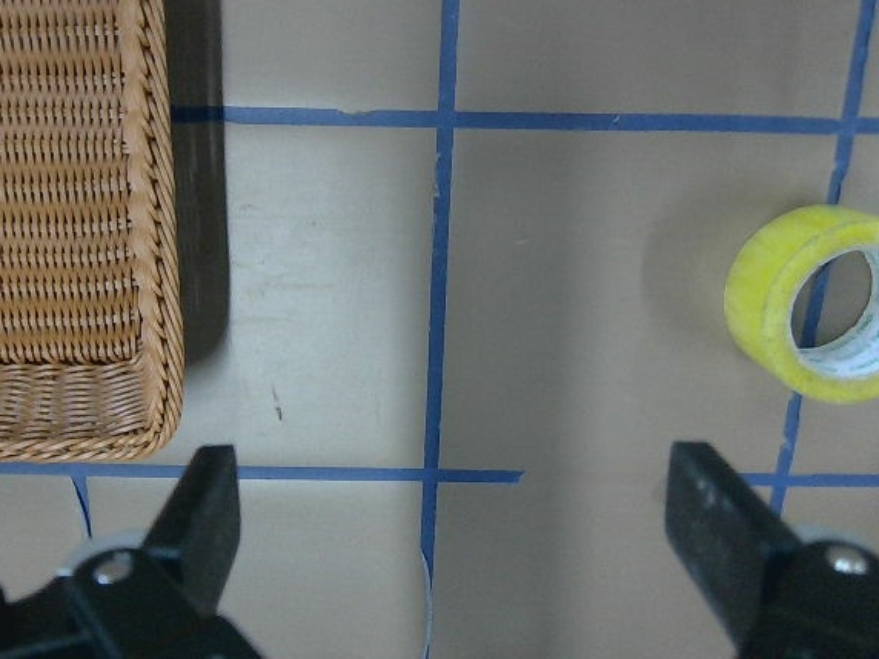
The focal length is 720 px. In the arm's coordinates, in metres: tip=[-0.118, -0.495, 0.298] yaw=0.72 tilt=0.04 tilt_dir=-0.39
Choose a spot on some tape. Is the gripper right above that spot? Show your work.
Tape: pixel (795, 245)
Going straight down, the gripper lands at: (419, 235)
Error right in the image ~ 0.211 m
Error up in the image ~ -0.002 m
Image right, in the arm's axes = (cos(yaw), sin(yaw)) = (cos(0.72), sin(0.72)) = (0.752, 0.659)
Image up, in the arm's axes = (-sin(yaw), cos(yaw)) = (-0.659, 0.752)
Move = error right * image right + error up * image up = 0.211 * (0.752, 0.659) + (-0.002) * (-0.659, 0.752) = (0.160, 0.138) m
Target = tip + move = (-0.118, -0.495) + (0.160, 0.138) = (0.042, -0.357) m
Distance to move = sqrt(0.160**2 + 0.138**2) = 0.211 m
Lined up (within 0.02 m)? 0.211 >= 0.02, so no
